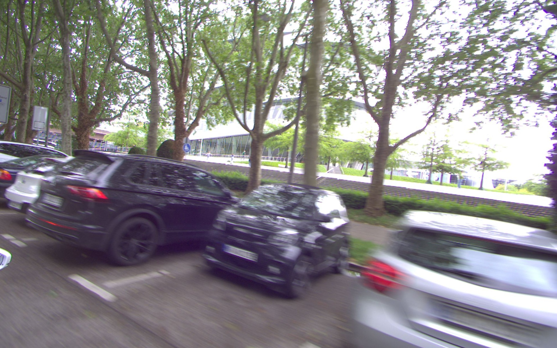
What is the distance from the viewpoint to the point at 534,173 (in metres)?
66.2

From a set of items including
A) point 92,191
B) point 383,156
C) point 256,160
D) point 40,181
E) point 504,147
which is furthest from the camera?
point 504,147

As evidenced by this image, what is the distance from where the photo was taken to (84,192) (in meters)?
3.84

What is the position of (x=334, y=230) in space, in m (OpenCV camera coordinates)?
(0.92, 0.79, 4.79)

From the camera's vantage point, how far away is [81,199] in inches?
151

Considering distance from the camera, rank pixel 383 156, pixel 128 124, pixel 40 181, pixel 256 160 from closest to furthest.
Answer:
pixel 40 181, pixel 383 156, pixel 256 160, pixel 128 124

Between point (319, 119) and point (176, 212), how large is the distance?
436 centimetres

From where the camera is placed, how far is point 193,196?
519 cm

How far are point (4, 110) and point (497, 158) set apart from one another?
42434 mm

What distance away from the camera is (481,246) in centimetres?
210

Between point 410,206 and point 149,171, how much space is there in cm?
1259

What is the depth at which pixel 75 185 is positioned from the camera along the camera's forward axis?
3767 millimetres

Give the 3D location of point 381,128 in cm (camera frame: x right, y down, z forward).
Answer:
(463, -234, 1307)

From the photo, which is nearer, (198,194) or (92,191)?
(92,191)

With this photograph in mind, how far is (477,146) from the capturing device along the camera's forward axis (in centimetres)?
3339

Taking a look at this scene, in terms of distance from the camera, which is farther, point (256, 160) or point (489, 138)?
point (489, 138)

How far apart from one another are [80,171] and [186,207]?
162 centimetres

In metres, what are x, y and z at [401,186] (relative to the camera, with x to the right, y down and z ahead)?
(11.02, 0.38, 26.02)

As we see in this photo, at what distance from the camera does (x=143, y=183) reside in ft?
14.3

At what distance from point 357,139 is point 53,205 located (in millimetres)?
34233

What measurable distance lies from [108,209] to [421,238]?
382 centimetres

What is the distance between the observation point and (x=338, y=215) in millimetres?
5321

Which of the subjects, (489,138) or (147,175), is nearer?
(147,175)
